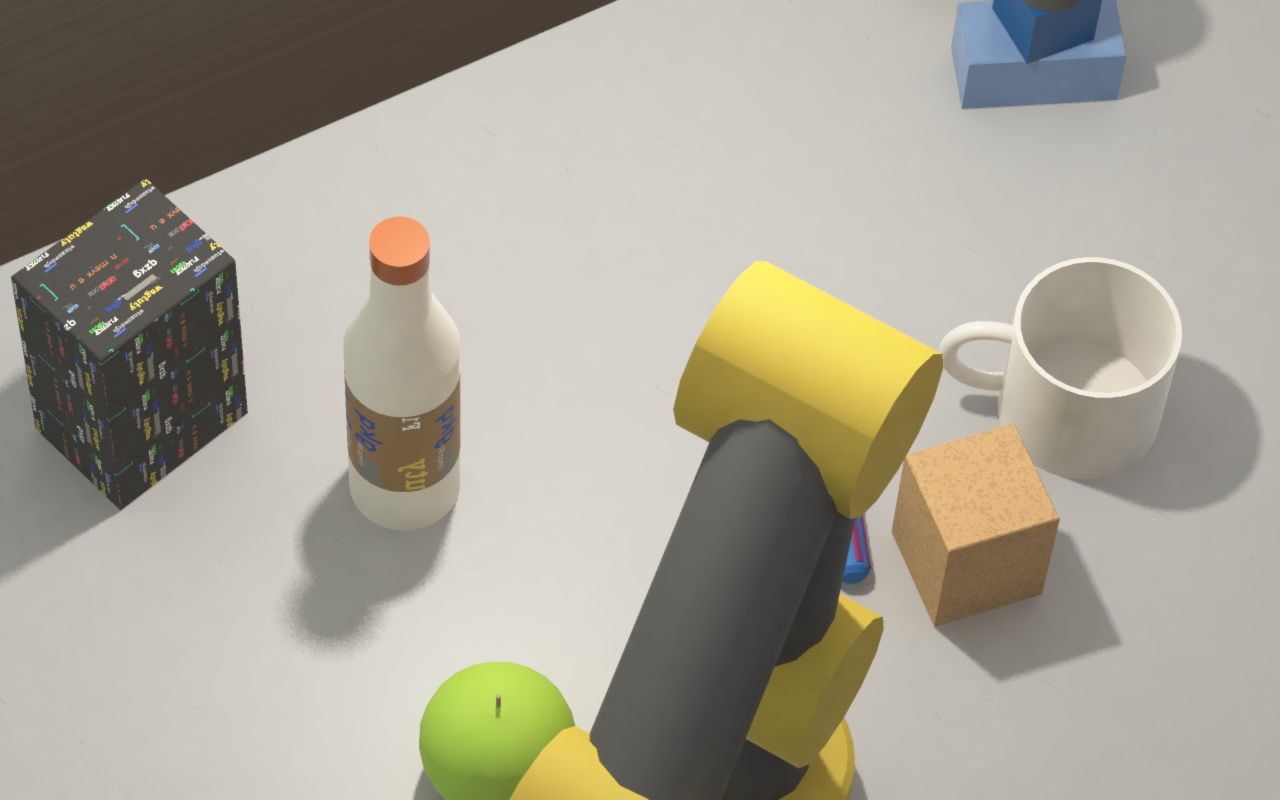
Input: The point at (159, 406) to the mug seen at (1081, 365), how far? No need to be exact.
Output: 51 centimetres
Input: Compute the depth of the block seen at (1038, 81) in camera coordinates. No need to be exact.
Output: 239 centimetres
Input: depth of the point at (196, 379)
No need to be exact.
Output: 221 centimetres
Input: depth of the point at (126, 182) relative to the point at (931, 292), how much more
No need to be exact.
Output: 54 centimetres
